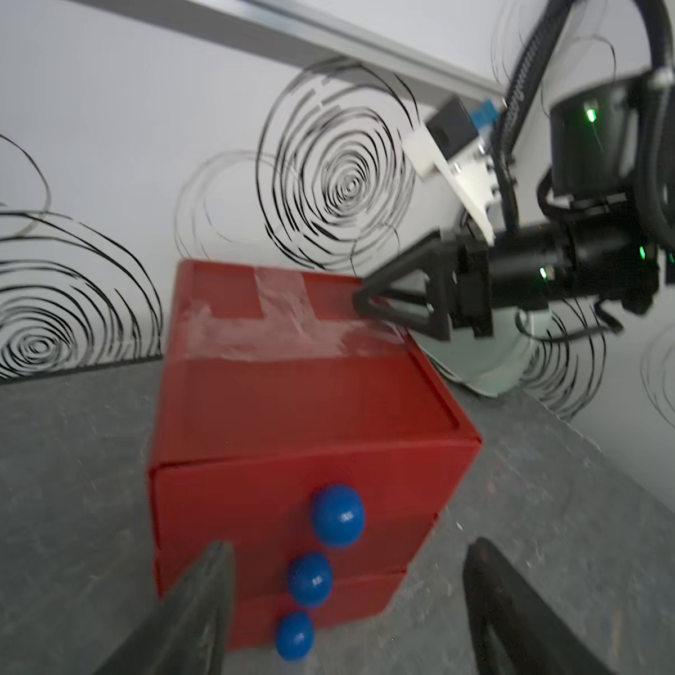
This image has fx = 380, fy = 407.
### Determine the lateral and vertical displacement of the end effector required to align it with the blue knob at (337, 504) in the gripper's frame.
0.005 m to the left, 0.077 m down

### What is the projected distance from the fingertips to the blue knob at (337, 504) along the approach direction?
0.081 m

